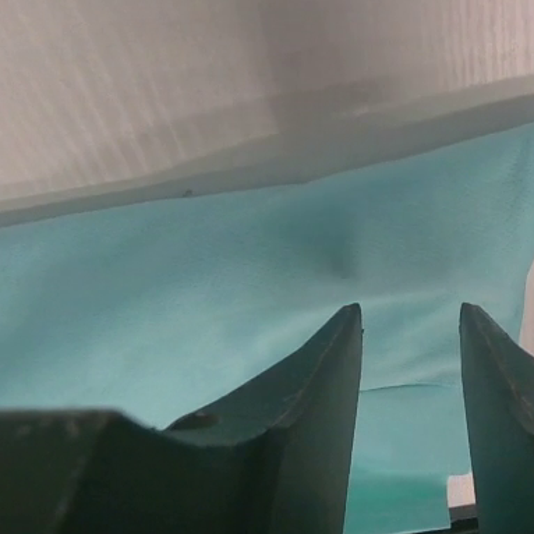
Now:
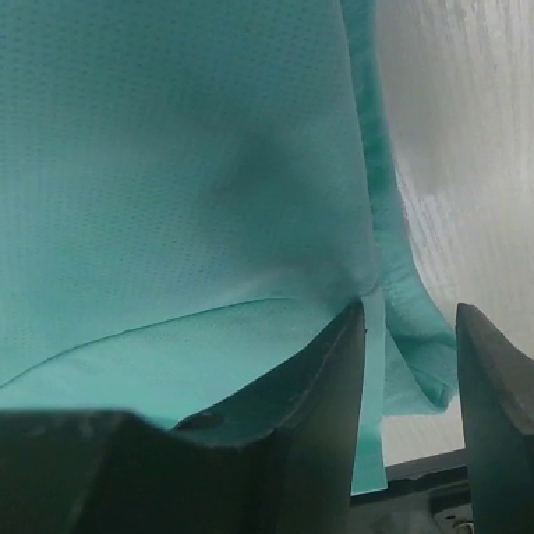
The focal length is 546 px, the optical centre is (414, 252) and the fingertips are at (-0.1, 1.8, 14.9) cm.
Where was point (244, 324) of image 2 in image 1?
[405, 399]
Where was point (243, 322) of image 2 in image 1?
[405, 398]
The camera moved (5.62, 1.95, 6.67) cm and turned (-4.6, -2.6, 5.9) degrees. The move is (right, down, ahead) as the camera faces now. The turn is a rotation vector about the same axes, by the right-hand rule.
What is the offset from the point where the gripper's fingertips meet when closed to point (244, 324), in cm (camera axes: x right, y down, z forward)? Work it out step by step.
In image 1: (405, 399)
Lens distortion: small
Corrected for the turn = (405, 399) rotated by (4.6, 2.6, -5.9) degrees = (442, 352)
Shift in x = 442 - 244 = 198 px
Pixels from centre = 442 - 414 = 28 px
Depth = (focal length * move right - pixels from centre * move ahead) / shift = (546 * 5.62 - 28 * 6.67) / 198 = (3068.52 - 186.76) / 198 = 2881.76 / 198 = 14.6 cm
Right of the camera = (x - centre x) * depth / focal length = (244 - 414) * 14.6 / 546 = -4.5 cm
Down from the camera = (y - centre y) * depth / focal length = (324 - 252) * 14.6 / 546 = 1.9 cm
From the fingertips = (right, down, depth) - fingertips = (-4.5, 1.9, 14.6) - (-0.1, 1.8, 14.9) = (-4.4, 0.1, -0.3) cm
Would closing now pinch that exact spot? maybe
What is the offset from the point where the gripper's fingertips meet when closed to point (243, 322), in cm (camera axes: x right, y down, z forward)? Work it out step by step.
In image 1: (405, 398)
Lens distortion: small
Corrected for the turn = (405, 398) rotated by (4.6, 2.6, -5.9) degrees = (442, 351)
Shift in x = 442 - 243 = 199 px
Pixels from centre = 442 - 414 = 28 px
Depth = (focal length * move right - pixels from centre * move ahead) / shift = (546 * 5.62 - 28 * 6.67) / 199 = (3068.52 - 186.76) / 199 = 2881.76 / 199 = 14.5 cm
Right of the camera = (x - centre x) * depth / focal length = (243 - 414) * 14.5 / 546 = -4.5 cm
Down from the camera = (y - centre y) * depth / focal length = (322 - 252) * 14.5 / 546 = 1.9 cm
From the fingertips = (right, down, depth) - fingertips = (-4.5, 1.9, 14.5) - (-0.1, 1.8, 14.9) = (-4.4, 0.1, -0.4) cm
Would closing now pinch that exact spot? maybe
